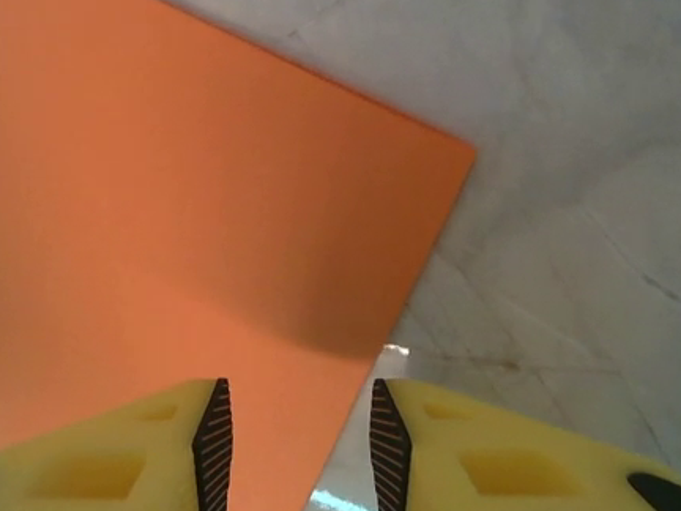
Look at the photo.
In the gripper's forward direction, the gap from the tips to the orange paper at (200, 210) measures 3 cm.
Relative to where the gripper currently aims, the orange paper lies 2 cm left and 2 cm up.
